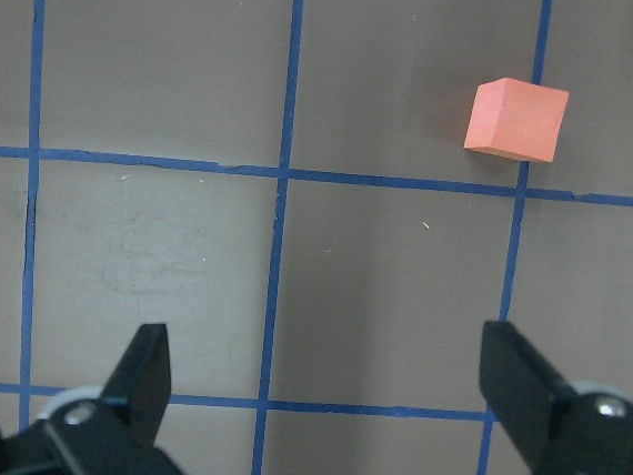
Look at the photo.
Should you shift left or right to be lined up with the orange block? right
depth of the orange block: around 45.3 centimeters
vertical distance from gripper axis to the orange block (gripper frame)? up 5.3 centimeters
